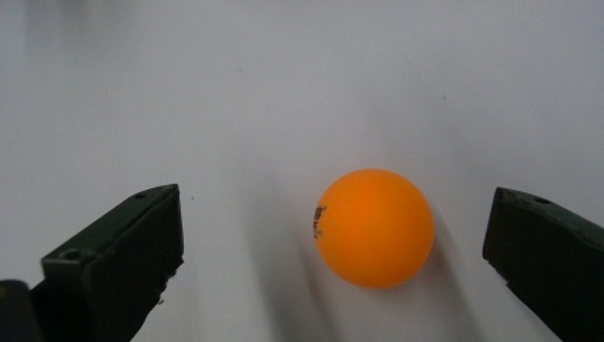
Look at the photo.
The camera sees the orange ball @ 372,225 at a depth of 8.8 cm.
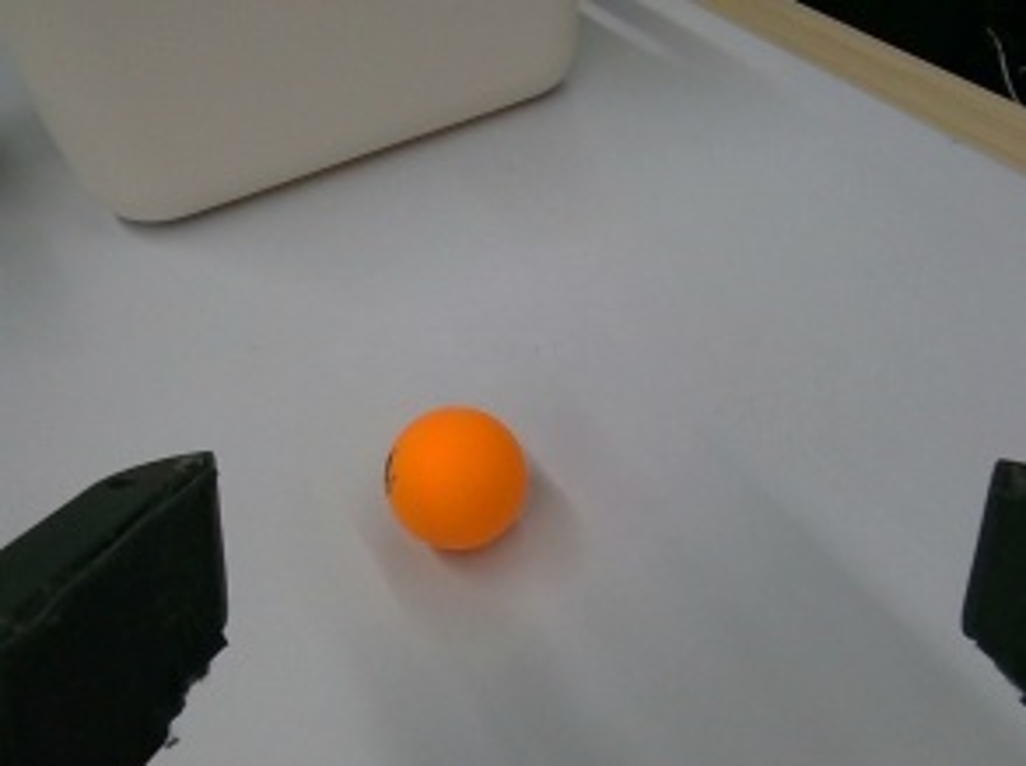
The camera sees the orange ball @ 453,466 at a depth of 19.7 cm.
